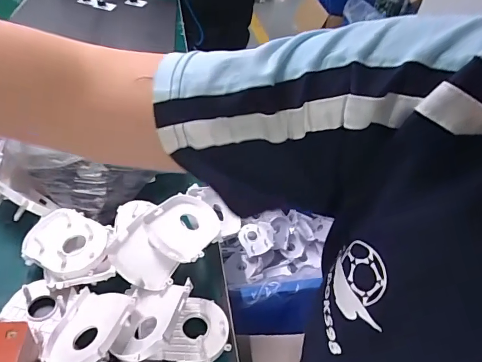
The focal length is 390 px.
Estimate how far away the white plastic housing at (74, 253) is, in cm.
41.2
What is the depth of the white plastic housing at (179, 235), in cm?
42.5
